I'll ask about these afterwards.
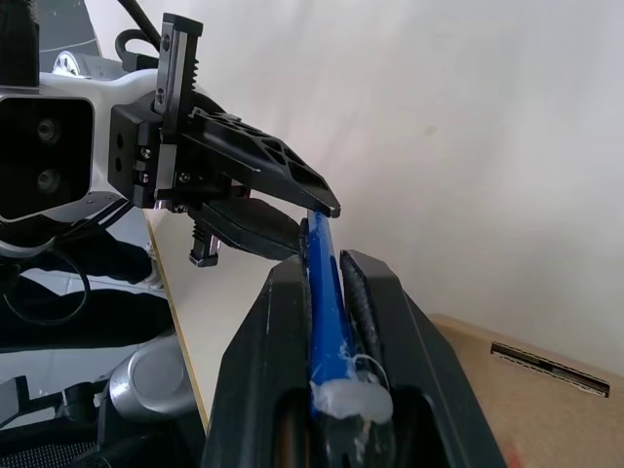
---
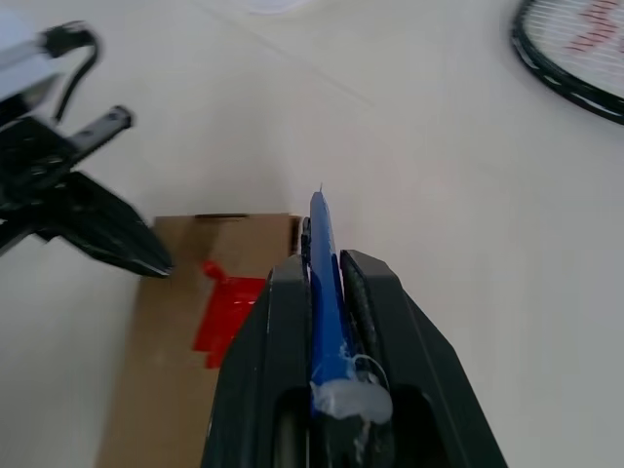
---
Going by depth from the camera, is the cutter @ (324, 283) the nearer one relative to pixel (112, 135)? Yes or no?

yes

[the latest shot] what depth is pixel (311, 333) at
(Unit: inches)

Pixel (311, 333) appears at a camera distance of 2.6 inches.

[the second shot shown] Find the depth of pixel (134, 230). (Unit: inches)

Pixel (134, 230) has a depth from the camera of 7.9 inches.

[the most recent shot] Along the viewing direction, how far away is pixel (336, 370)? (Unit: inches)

Relative to the camera, pixel (336, 370) sits at a depth of 2.4 inches.

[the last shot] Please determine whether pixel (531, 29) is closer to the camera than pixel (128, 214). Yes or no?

no

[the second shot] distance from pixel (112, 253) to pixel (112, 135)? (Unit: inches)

distance from pixel (112, 253) to pixel (112, 135) is roughly 2.9 inches

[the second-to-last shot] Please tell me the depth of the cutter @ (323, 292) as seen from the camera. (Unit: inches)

Relative to the camera, the cutter @ (323, 292) sits at a depth of 2.9 inches.

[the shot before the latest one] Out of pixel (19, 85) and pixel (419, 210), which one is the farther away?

Between pixel (19, 85) and pixel (419, 210), the object deeper in the scene is pixel (419, 210).

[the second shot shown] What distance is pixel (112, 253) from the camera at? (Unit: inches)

Pixel (112, 253) appears at a camera distance of 7.5 inches.

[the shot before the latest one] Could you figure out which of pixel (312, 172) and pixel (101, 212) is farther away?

Of pixel (312, 172) and pixel (101, 212), the one farther from the camera is pixel (101, 212).

